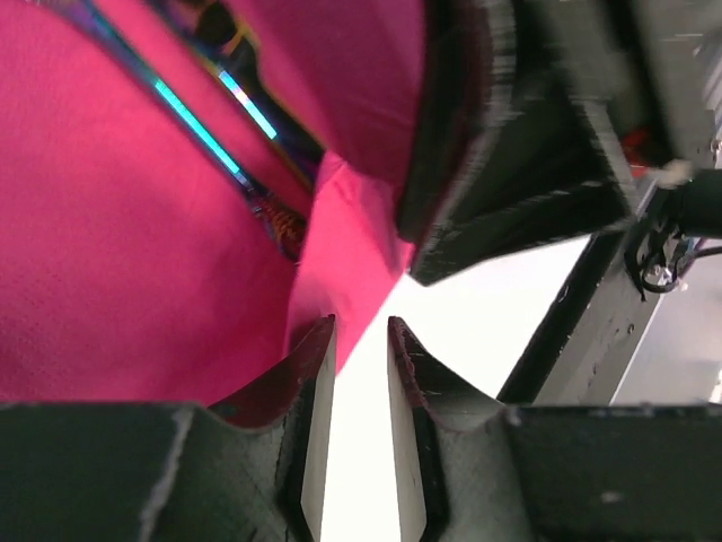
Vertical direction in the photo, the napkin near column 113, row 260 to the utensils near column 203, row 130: up.
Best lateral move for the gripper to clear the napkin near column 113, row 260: right.
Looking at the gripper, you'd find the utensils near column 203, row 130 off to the left in this shot.
